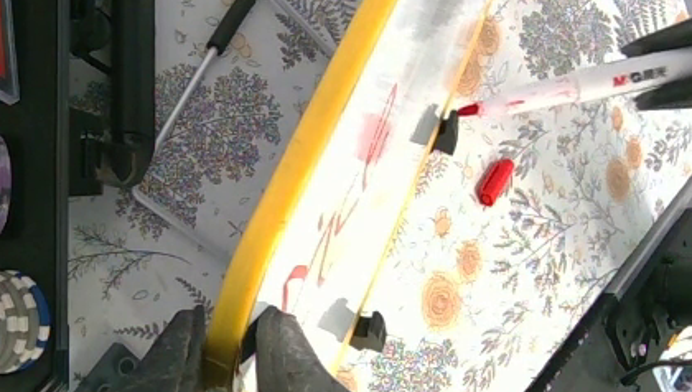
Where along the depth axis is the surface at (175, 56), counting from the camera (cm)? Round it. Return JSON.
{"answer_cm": 37}
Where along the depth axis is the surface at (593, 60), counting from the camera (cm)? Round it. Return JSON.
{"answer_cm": 66}
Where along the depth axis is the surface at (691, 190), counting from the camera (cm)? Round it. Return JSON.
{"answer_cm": 76}
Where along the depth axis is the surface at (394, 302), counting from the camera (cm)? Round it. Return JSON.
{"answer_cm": 46}
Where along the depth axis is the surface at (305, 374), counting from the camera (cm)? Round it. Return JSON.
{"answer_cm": 10}
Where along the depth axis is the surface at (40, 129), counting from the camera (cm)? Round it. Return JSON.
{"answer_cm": 27}
